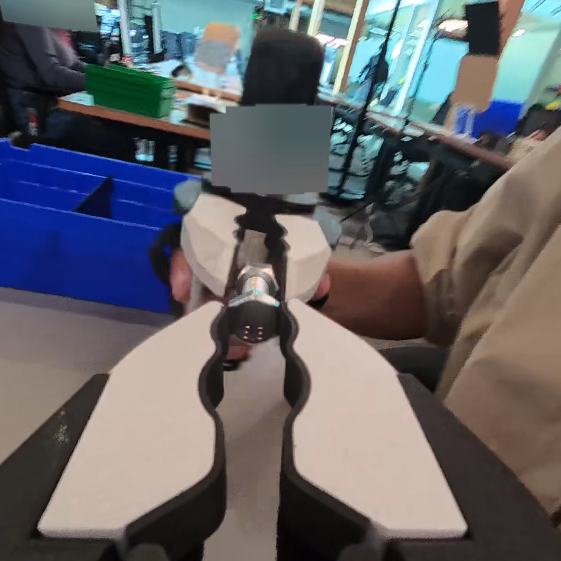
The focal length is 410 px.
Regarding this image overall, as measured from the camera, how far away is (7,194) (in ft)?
1.795

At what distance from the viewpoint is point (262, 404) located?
35.7 centimetres

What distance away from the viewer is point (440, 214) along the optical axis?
1.563 feet

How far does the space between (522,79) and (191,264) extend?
5991 millimetres

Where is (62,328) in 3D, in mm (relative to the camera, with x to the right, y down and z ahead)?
(-215, 50, 384)

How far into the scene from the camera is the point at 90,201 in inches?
18.82

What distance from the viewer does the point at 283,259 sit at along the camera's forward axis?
16.9cm

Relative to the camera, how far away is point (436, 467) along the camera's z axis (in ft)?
0.230

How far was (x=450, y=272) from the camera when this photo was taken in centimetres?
43.7

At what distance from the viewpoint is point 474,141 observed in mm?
2436

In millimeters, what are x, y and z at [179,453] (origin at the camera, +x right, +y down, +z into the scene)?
(-19, 32, 70)

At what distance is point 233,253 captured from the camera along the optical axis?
0.533ft

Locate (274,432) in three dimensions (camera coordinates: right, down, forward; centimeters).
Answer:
(-0.6, 13.0, 32.8)
